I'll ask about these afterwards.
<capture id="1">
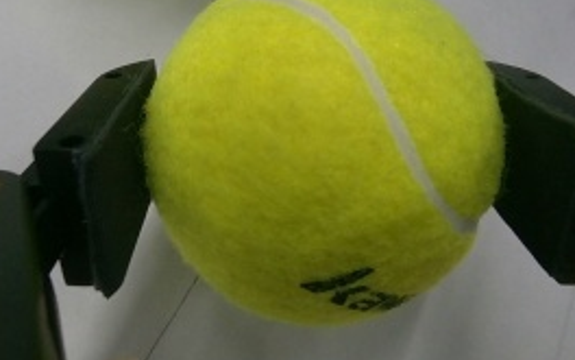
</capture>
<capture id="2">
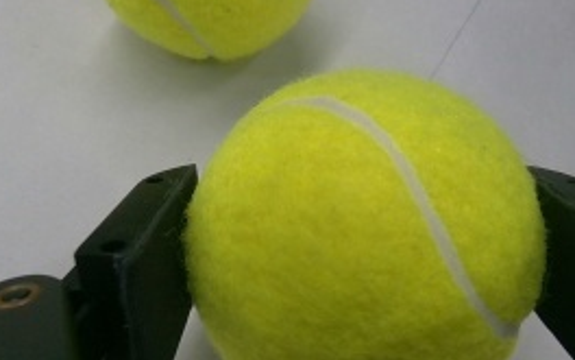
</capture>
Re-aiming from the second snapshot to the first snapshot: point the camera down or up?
down
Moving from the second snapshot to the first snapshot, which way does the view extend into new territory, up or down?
down
